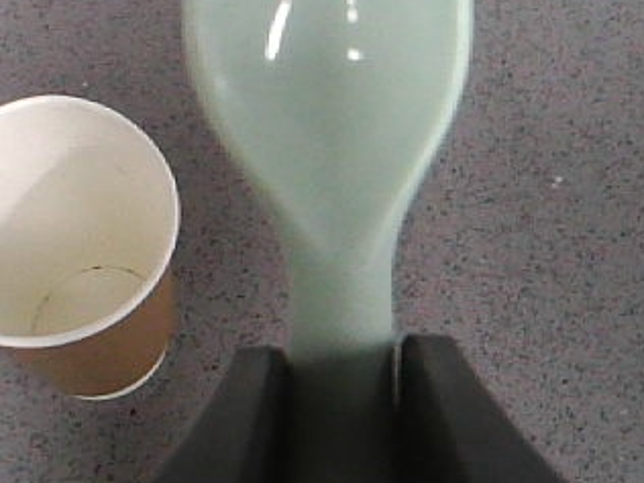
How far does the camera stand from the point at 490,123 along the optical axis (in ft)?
1.649

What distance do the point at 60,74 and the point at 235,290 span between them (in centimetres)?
14.6

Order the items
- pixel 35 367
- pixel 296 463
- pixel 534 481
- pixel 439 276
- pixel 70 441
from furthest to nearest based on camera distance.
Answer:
1. pixel 439 276
2. pixel 70 441
3. pixel 35 367
4. pixel 296 463
5. pixel 534 481

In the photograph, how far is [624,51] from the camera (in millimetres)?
522

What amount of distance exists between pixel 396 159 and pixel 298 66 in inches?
0.65

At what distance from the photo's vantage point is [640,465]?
0.437 meters

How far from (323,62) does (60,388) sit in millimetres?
321

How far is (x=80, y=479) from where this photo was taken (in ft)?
1.405

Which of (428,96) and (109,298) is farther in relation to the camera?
(109,298)

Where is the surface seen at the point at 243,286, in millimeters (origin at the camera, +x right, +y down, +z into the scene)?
(-35, 20, 464)

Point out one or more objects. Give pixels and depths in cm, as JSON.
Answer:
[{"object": "mint-green spoon", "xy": [329, 39], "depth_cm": 12.0}, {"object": "cup", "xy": [47, 241], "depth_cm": 42.3}]

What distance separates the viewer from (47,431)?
1.428ft

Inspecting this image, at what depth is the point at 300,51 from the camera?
0.393 ft

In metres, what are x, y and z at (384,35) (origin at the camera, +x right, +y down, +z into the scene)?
(0.008, -0.025, 0.119)

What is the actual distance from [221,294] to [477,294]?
4.63 inches

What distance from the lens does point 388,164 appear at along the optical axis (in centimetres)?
11.7

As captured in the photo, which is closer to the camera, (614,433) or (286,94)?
(286,94)

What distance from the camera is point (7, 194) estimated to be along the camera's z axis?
37.9 centimetres
